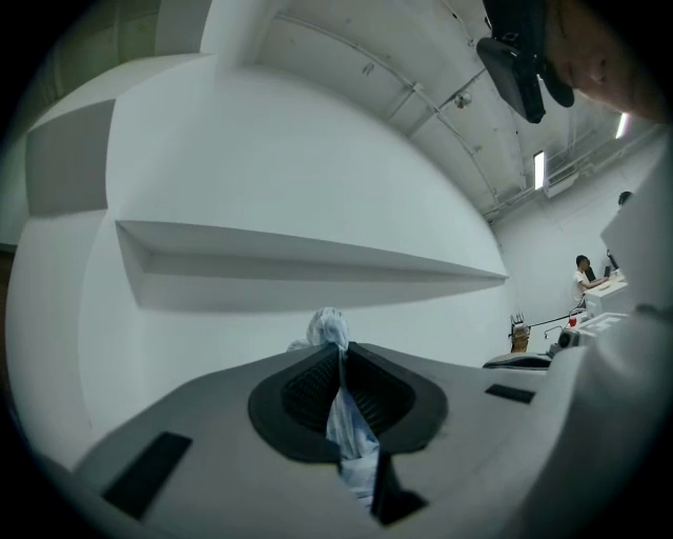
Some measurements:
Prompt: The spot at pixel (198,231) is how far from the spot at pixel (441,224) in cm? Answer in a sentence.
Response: The actual distance between the spot at pixel (441,224) and the spot at pixel (198,231) is close to 98.4 cm.

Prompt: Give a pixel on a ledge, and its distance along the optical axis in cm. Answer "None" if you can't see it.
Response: (314,259), 44.3 cm

